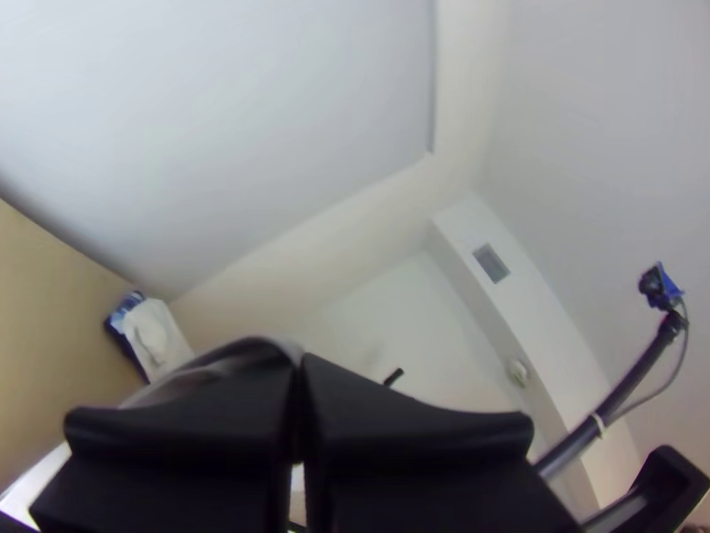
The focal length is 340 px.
Q1. What's the depth to pixel <544, 278>? Round it. Reply in plain English.
A1. 183 cm.

Q2. Distance to pixel <194, 12> exceeds distance to pixel <26, 276> by how much? Round it. Reply in plain English.
A2. Just about 12 cm.

Q3. what depth is pixel <137, 236> at
Round it. Reply in plain English.
A3. Looks like 93 cm.

Q4. Which is farther out, pixel <146, 339> or pixel <550, 124>? Reply in plain English.
A4. That's pixel <550, 124>.

Q5. So how far away from us is pixel <170, 347> in this picture? Round it. Reply in plain English.
A5. It's roughly 72 cm from the lens.

Q6. If I drew a straight line from pixel <550, 124> to pixel <137, 236>, how long would it be? Round it. Reply in plain English.
A6. ~166 cm

